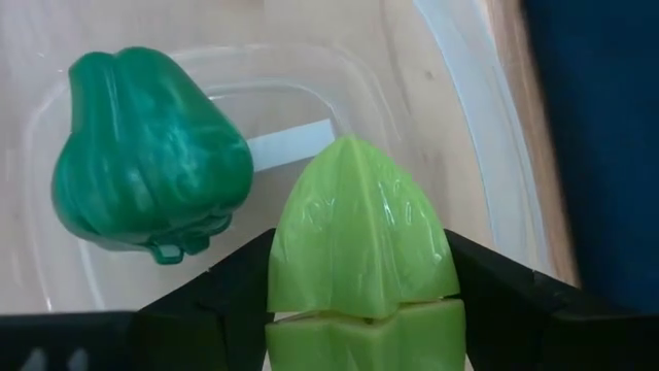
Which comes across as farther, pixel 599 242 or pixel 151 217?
pixel 599 242

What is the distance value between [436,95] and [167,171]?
0.094 metres

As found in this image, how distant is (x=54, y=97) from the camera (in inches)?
4.13

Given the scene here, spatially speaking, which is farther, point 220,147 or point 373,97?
point 373,97

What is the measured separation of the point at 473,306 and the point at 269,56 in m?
0.099

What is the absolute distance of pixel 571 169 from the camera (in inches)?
5.12

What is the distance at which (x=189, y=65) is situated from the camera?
0.110m

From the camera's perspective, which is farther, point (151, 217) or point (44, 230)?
point (44, 230)

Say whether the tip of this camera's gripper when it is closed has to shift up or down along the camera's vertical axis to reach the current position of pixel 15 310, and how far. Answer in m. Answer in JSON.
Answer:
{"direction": "down", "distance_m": 0.019}

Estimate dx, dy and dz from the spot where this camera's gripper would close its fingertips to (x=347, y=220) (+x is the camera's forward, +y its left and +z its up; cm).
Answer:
(-2.9, 0.6, 1.1)

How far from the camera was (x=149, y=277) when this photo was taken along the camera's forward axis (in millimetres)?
109

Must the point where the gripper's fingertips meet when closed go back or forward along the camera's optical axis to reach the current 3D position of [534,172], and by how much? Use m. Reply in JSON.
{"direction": "forward", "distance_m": 0.019}

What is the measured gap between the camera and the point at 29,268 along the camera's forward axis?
0.105 m

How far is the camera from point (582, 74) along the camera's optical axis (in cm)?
12.6

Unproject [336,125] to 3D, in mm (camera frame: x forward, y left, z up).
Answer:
(116, -1, 22)

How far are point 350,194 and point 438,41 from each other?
7.6 cm

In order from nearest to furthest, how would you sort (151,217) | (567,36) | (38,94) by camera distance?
(151,217) → (38,94) → (567,36)

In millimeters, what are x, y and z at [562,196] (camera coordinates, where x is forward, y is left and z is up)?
(131, -91, -3)

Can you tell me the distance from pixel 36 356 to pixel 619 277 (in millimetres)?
171

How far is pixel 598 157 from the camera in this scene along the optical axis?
127 millimetres

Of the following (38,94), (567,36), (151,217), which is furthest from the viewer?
(567,36)

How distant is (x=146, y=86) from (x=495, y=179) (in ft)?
0.388

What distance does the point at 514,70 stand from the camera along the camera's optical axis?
127 mm

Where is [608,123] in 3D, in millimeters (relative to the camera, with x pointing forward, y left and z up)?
(125, -104, 25)

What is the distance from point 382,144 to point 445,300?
5.8 centimetres

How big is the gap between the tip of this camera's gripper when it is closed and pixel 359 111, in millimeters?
47

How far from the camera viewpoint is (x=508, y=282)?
0.070 meters
